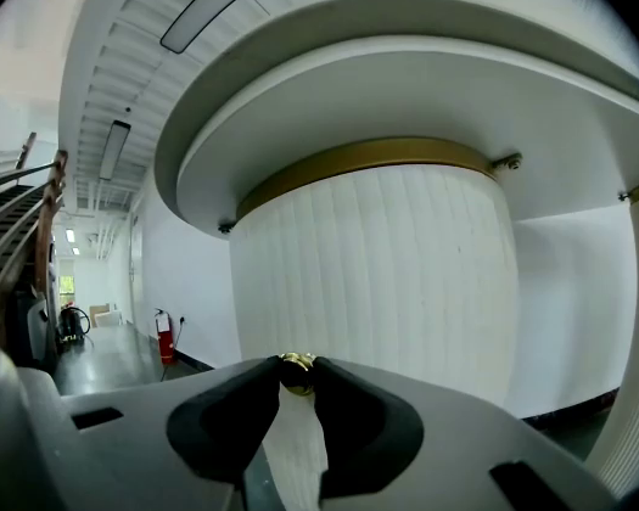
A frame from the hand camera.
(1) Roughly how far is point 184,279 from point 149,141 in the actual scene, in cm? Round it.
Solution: Roughly 235 cm in a straight line.
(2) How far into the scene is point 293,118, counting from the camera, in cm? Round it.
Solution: Estimated at 10 cm.
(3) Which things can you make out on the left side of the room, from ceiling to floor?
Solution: Ceiling lights, a staircase, a fire extinguisher
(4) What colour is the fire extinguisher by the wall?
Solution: The fire extinguisher is red.
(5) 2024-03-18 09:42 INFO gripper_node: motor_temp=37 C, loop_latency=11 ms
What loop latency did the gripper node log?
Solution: 11 ms
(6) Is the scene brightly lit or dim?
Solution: Brightly lit
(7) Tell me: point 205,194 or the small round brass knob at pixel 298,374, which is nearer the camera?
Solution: The small round brass knob at pixel 298,374 is closer.
